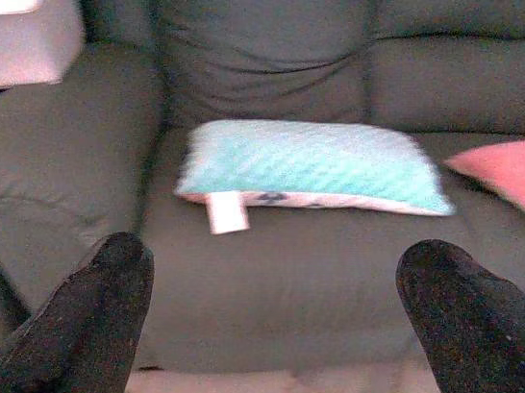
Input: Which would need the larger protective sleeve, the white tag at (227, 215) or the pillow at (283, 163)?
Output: the pillow
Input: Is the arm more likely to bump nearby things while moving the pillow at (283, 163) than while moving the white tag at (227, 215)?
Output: yes
